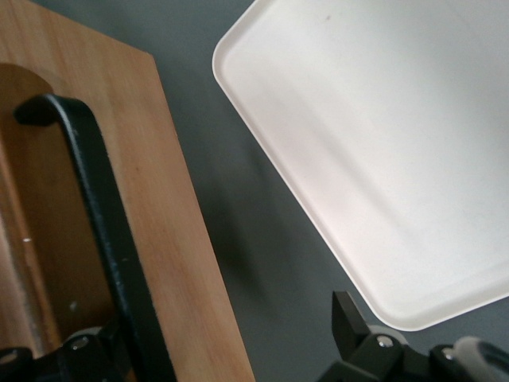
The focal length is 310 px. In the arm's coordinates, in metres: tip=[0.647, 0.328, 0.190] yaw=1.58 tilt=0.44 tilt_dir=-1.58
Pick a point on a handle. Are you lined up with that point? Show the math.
Handle: at (102, 224)
Spot straight below the gripper: (329, 217)
Error right in the picture ≈ -0.024 m
Error up in the picture ≈ 0.048 m (measured parallel to the ground, though from here the point appears below the landing spot)
Picture right, in the arm's axes = (cos(yaw), sin(yaw)) = (cos(1.58), sin(1.58)) = (-0.009, 1.000)
Picture up, in the arm's axes = (-sin(yaw), cos(yaw)) = (-1.000, -0.009)
Move = error right × picture right + error up × picture up = -0.024 × (-0.009, 1.000) + 0.048 × (-1.000, -0.009) = (-0.048, -0.024) m
Goal = tip + move = (0.647, 0.328) + (-0.048, -0.024) = (0.599, 0.304) m
Distance to move = √((-0.048)² + (-0.024)²) = 0.054 m
Lined up (within 0.02 m)? 0.054 ≥ 0.02, so no
